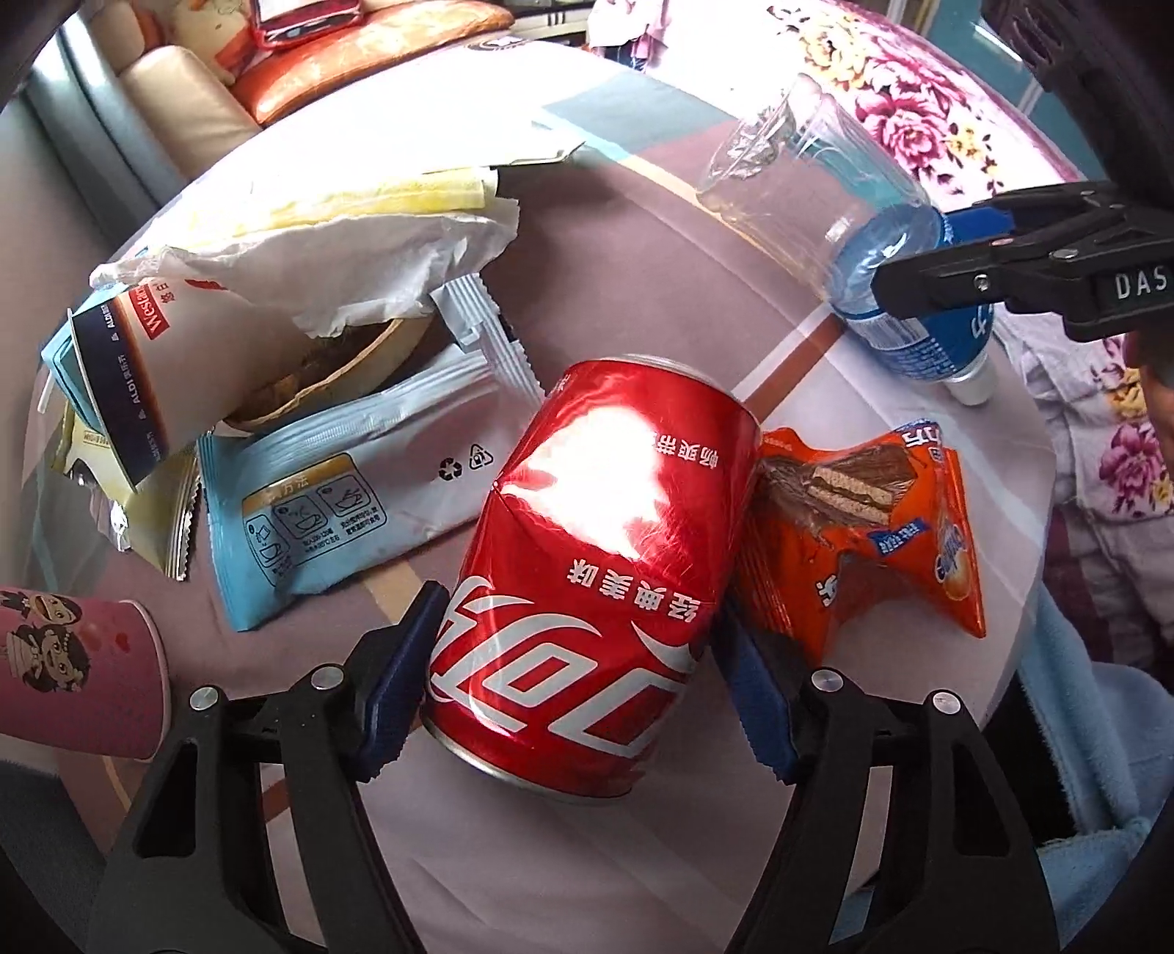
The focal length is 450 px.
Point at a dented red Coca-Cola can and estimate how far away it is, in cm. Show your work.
Pixel: (587, 557)
Edges: (475, 530), (713, 618)
Size in pixels = √((713 − 475)² + (618 − 530)²) = 254 px
Physical size ≈ 5.3 cm
Depth = focal length × physical size ÷ size in pixels = 450 × 5.3 ÷ 254 = 9.4 cm
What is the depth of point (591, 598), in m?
0.08
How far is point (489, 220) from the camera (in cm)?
12.8
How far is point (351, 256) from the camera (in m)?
0.10
